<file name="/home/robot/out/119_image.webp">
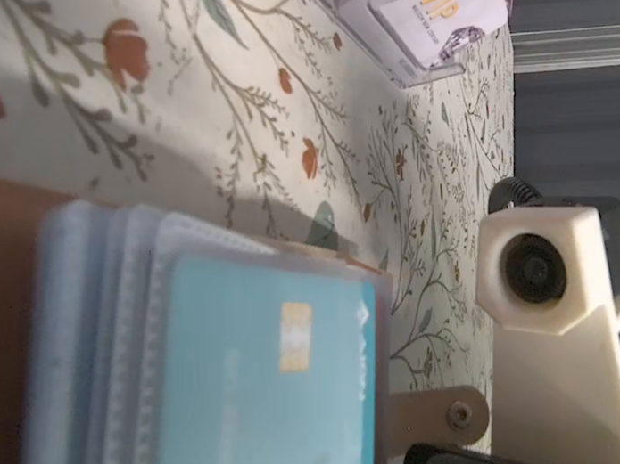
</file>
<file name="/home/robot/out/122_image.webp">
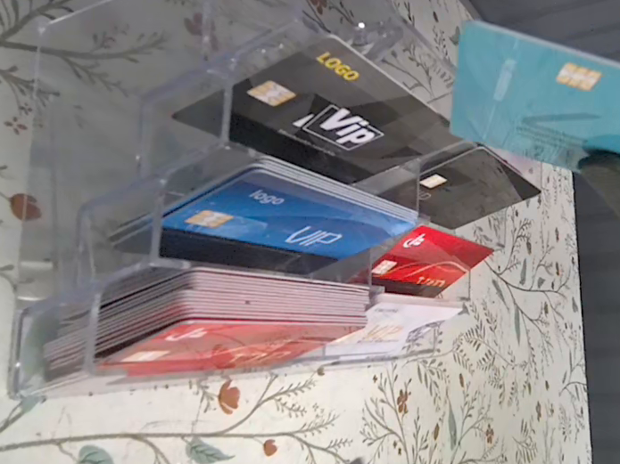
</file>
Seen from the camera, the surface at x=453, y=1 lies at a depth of forty-eight centimetres.
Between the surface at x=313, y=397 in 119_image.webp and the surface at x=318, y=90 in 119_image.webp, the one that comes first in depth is the surface at x=313, y=397 in 119_image.webp.
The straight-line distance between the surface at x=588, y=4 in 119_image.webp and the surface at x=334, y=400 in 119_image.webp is seventy-five centimetres.
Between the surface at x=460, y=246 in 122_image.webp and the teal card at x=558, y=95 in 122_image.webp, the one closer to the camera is the teal card at x=558, y=95 in 122_image.webp.
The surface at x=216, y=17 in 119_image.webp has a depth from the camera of fifteen centimetres.
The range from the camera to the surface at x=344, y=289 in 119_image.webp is twelve centimetres.
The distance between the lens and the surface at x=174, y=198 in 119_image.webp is thirteen centimetres.
